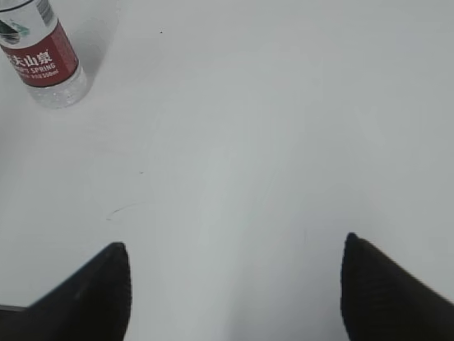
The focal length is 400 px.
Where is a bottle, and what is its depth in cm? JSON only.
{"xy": [36, 53], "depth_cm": 40.2}
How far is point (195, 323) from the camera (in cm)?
32.2
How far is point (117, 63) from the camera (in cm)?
50.4
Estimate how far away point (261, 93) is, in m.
0.460
